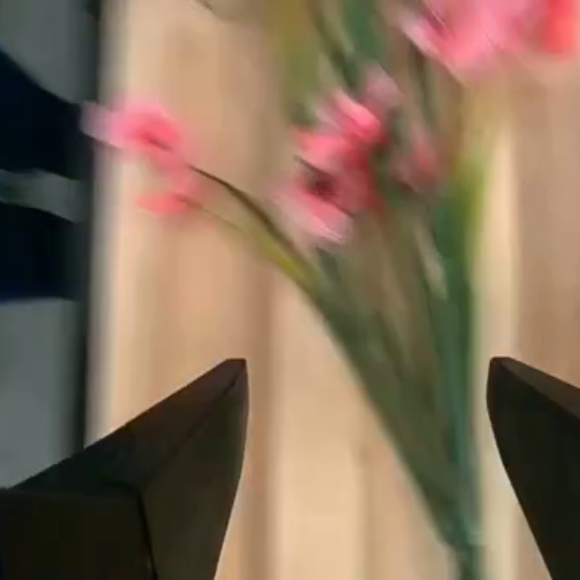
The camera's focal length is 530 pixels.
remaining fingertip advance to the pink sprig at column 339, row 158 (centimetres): 10
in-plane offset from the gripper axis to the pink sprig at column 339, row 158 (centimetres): left 1, up 3
